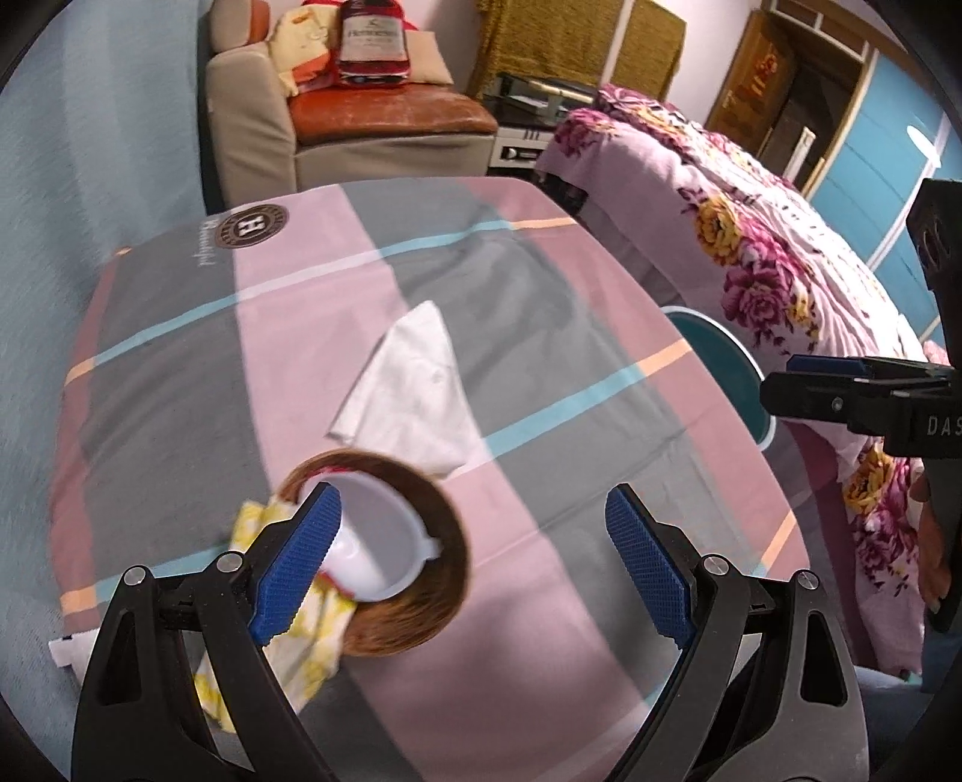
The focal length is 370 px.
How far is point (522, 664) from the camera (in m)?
0.158
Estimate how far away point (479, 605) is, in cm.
17.4
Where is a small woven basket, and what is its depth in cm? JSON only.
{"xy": [392, 625], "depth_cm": 14.8}
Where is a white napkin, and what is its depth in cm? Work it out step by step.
Location: (406, 408)
Opposite edges: (368, 361), (472, 422)
Apparent size = sqrt((472 - 368)^2 + (422 - 361)^2) = 121 px
True size: about 8.0 cm
Depth = focal length * true size / apparent size = 370 * 8.0 / 121 = 24.5 cm
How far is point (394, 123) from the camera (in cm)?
83.6
